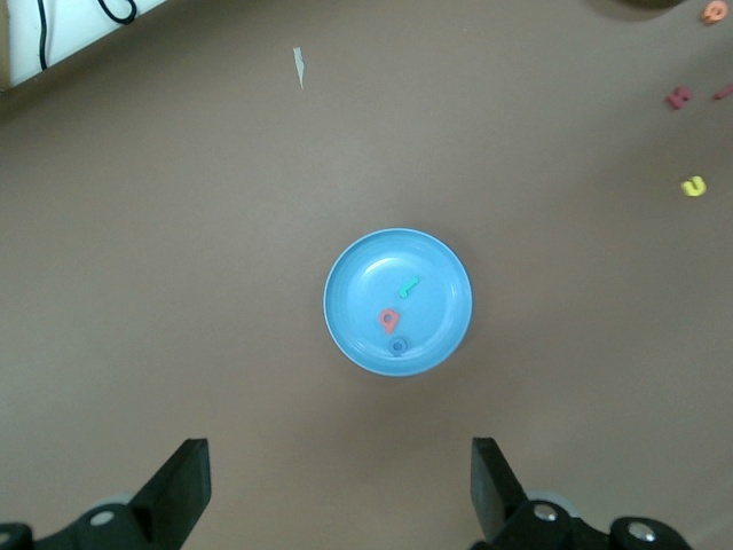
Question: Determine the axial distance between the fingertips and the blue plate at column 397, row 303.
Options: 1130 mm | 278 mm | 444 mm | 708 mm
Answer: 444 mm

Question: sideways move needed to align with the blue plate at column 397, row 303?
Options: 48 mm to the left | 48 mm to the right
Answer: 48 mm to the right

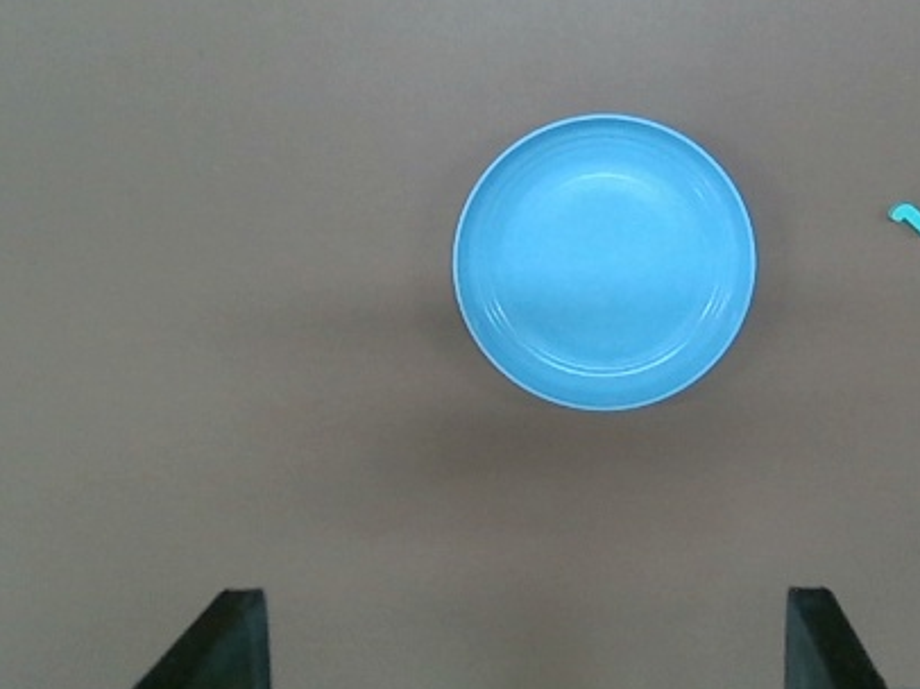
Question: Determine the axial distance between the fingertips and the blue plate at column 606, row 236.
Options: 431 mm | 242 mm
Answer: 431 mm

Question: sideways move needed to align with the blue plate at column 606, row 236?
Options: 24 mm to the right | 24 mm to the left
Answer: 24 mm to the right

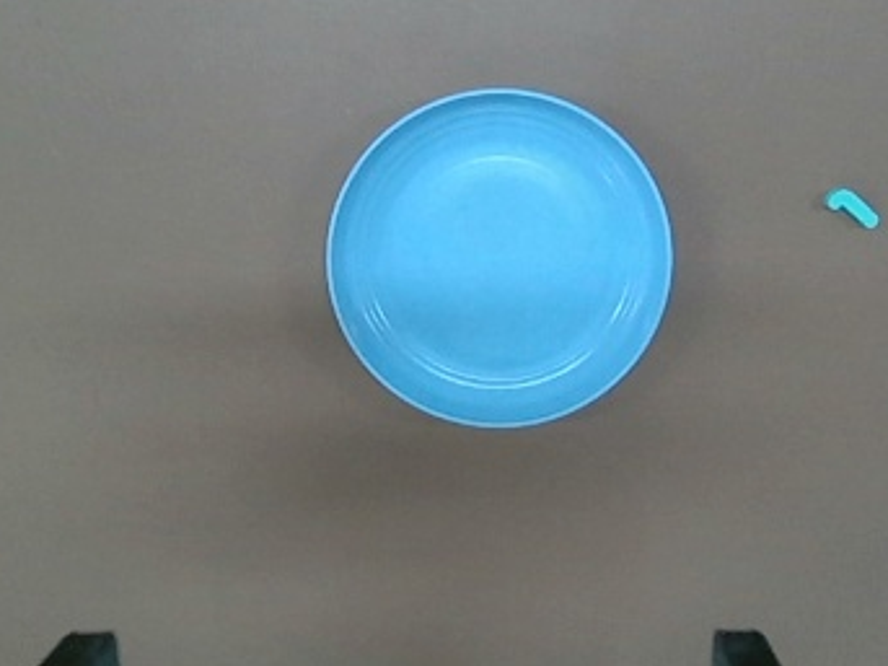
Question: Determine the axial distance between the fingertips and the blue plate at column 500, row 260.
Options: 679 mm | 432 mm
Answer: 432 mm

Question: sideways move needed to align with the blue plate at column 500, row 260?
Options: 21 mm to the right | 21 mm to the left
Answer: 21 mm to the right

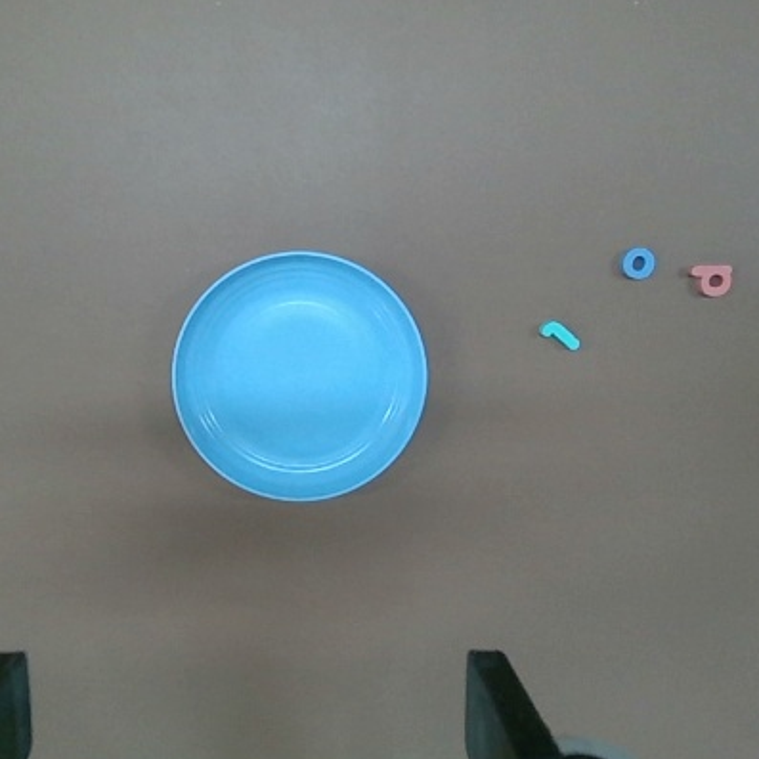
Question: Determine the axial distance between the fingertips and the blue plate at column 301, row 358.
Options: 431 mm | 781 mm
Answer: 431 mm

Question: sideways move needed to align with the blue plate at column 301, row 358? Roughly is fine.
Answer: 13 mm to the right

